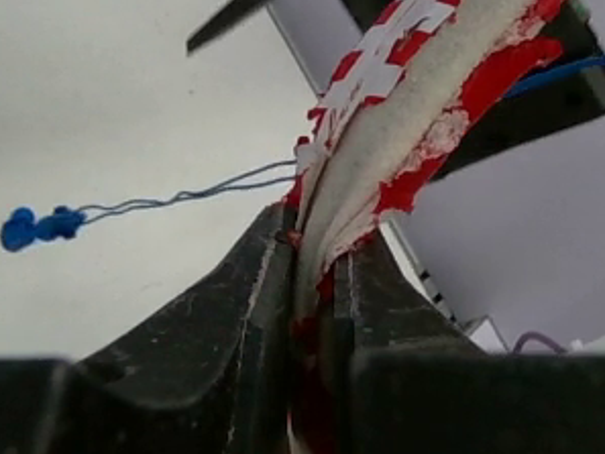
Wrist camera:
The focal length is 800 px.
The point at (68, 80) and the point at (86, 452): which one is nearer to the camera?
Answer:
point at (86, 452)
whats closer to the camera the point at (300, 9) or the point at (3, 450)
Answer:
point at (3, 450)
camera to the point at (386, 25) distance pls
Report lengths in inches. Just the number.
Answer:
4.9
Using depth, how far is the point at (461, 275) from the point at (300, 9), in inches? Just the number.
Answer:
14.4
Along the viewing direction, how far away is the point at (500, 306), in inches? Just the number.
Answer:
36.1
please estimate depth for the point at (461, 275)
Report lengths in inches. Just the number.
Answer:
36.5
